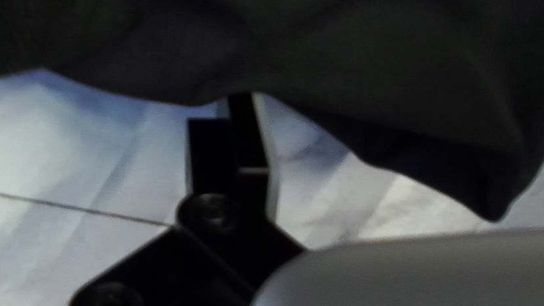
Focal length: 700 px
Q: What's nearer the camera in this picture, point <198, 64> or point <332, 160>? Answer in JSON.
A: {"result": "point <198, 64>"}
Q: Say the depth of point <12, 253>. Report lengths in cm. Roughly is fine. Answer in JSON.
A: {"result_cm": 16}
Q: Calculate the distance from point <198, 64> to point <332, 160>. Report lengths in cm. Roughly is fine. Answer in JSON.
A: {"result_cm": 10}
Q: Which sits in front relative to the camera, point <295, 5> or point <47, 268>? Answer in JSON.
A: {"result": "point <295, 5>"}
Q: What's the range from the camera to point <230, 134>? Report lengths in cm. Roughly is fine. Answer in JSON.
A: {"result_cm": 12}
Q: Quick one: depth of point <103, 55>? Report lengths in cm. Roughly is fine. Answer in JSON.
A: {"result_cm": 12}
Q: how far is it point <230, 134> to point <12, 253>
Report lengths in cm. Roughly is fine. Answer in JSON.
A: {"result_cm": 7}
